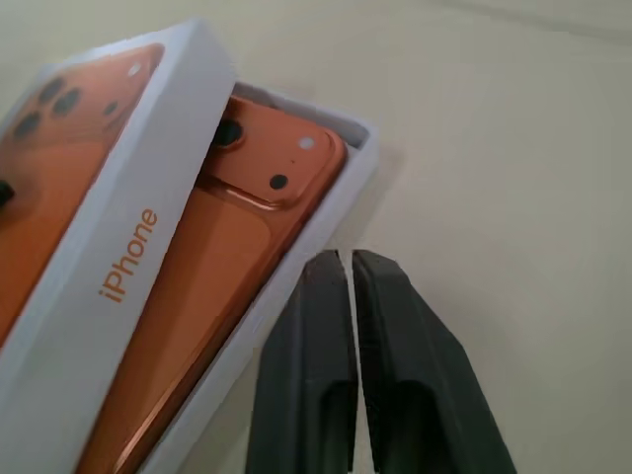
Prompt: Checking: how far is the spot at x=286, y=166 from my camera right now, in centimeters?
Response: Roughly 14.4cm

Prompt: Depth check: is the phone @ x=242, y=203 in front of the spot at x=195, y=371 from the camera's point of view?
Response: No

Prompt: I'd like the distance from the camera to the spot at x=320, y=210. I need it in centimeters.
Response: Roughly 13.9cm

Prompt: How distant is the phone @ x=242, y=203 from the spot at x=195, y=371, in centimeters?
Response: Roughly 5.8cm

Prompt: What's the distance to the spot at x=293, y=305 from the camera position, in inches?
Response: Roughly 2.8in

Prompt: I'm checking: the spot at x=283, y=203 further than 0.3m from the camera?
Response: No

